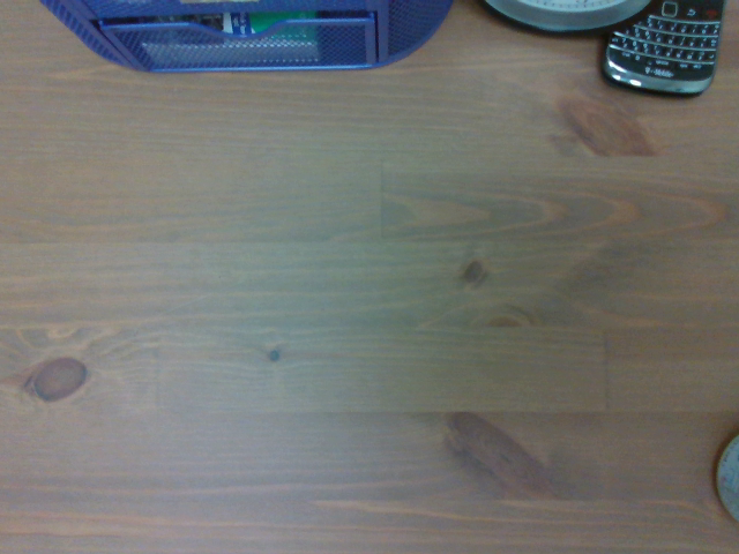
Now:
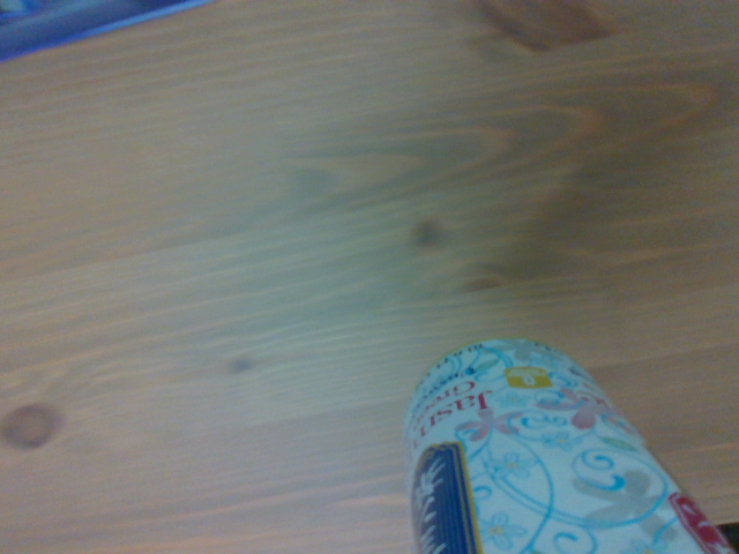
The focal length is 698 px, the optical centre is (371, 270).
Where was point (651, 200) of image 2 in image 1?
[657, 280]
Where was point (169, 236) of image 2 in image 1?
[257, 229]
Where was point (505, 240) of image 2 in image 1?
[535, 289]
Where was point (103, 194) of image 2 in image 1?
[212, 183]
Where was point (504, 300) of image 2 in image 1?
[525, 340]
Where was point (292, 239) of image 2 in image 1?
[360, 253]
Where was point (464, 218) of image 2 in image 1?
[506, 264]
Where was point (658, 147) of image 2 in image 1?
[668, 239]
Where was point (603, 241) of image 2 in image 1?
[614, 306]
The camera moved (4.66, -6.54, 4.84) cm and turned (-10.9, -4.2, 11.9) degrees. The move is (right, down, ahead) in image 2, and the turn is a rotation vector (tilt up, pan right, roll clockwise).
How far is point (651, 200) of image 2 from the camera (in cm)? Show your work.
Same point in image 1: (657, 280)
Lens distortion: small
With the camera's turn undone = (657, 280) rotated by (10.9, 4.2, -11.9) degrees = (708, 76)
Shift in y = 76 - 200 = -124 px
Pixels from centre = 76 - 270 = -194 px
Depth = (focal length × move down - pixels from centre × move ahead) / shift = (698 × (-6.54) - (-194) × 4.84) / (-124) = (-4564.92 - (-938.96)) / (-124) = -3625.96 / (-124) = 29.2 cm
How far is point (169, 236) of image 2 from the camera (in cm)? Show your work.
Same point in image 1: (257, 229)
Lens distortion: small
With the camera's turn undone = (257, 229) rotated by (10.9, 4.2, -11.9) degrees = (286, 114)
Shift in y = 114 - 236 = -122 px
Pixels from centre = 114 - 270 = -156 px
Depth = (focal length × move down - pixels from centre × move ahead) / shift = (698 × (-6.54) - (-156) × 4.84) / (-122) = (-4564.92 - (-755.04)) / (-122) = -3809.88 / (-122) = 31.2 cm
